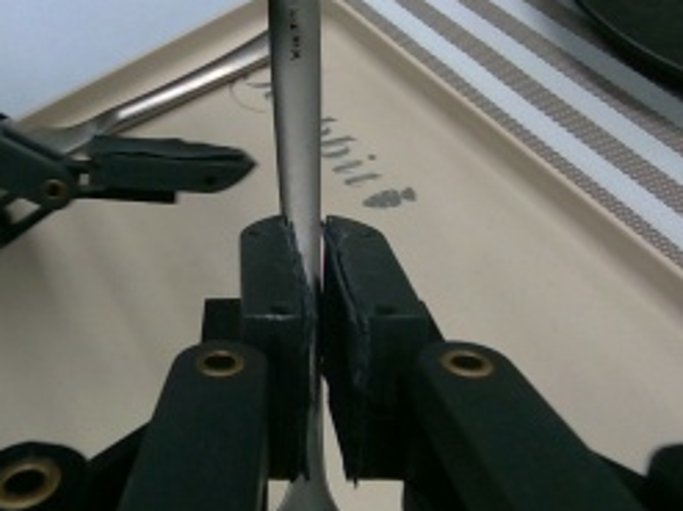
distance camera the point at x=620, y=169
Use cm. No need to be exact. 24 centimeters
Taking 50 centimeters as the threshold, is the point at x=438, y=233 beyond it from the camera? nope
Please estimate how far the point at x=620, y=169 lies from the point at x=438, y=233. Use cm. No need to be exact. 8 centimeters
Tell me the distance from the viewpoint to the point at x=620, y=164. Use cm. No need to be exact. 24 centimeters
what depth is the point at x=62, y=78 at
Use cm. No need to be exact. 28 centimeters
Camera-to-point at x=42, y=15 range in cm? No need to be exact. 30 centimeters
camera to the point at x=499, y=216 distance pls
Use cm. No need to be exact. 23 centimeters
